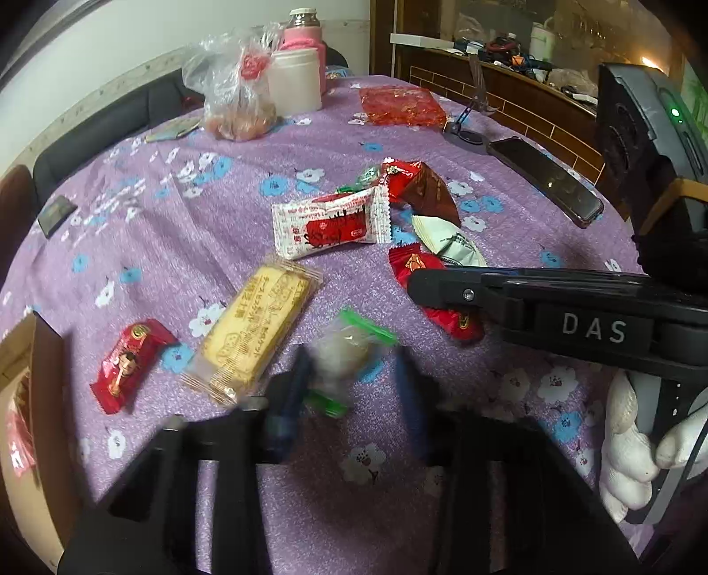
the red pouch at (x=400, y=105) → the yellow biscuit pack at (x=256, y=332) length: 15 inches
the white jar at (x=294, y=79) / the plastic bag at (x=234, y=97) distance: 4 inches
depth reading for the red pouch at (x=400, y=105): 13 inches
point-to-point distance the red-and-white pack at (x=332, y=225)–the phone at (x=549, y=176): 11 inches
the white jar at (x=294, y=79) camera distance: 11 inches
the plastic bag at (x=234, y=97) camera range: 10 inches
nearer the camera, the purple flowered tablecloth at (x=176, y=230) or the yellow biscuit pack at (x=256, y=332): the yellow biscuit pack
